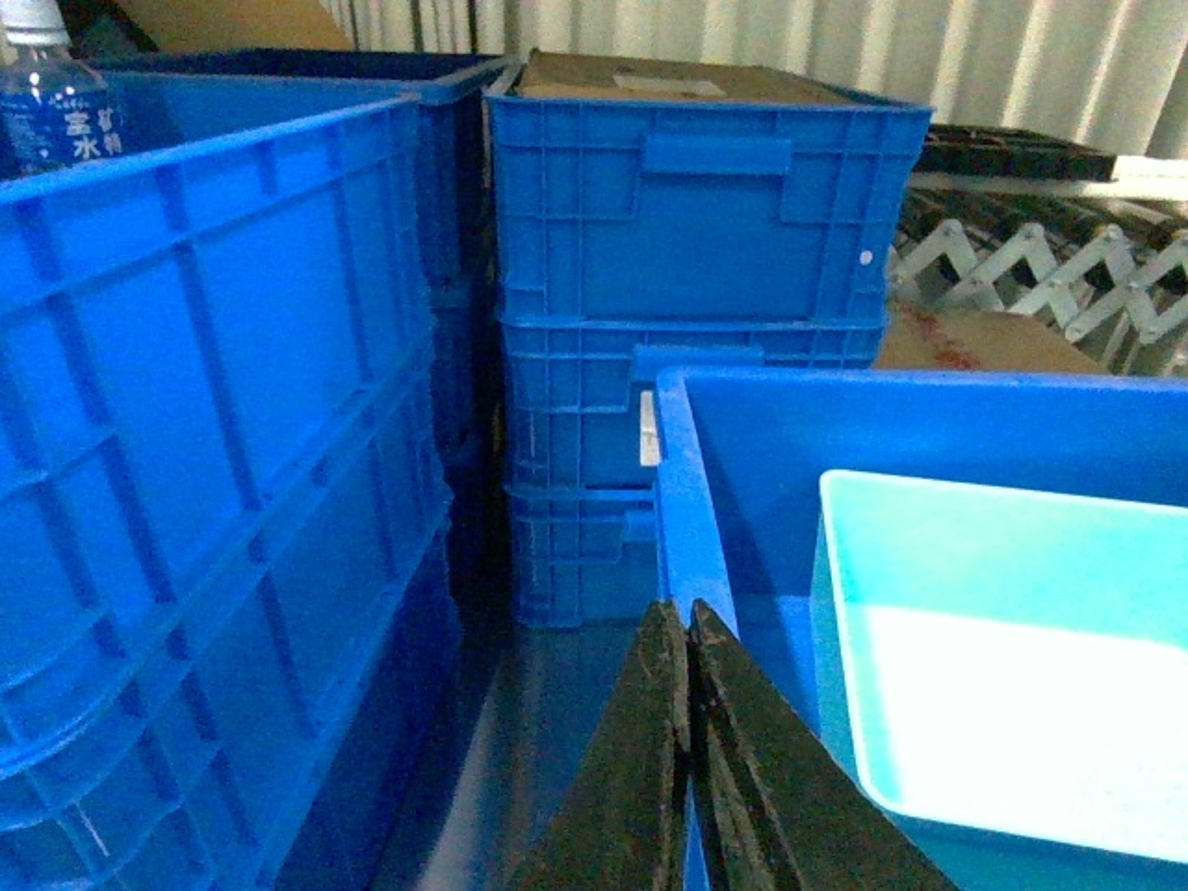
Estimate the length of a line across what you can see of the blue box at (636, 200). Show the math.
Actual size ~ 29.9 cm
Endpoints: (495, 191), (897, 217)
Apparent size = sqrt((897 - 495)**2 + (217 - 191)**2) = 403 px
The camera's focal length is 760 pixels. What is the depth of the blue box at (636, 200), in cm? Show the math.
Depth = focal length * actual size / apparent size = 760 * 29.9 / 403 = 56.4 cm
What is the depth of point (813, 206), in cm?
55.1
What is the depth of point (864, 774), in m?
0.29
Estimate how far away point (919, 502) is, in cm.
46.9
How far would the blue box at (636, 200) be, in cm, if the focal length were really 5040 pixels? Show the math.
Depth = focal length * actual size / apparent size = 5040 * 29.9 / 403 = 373.9 cm
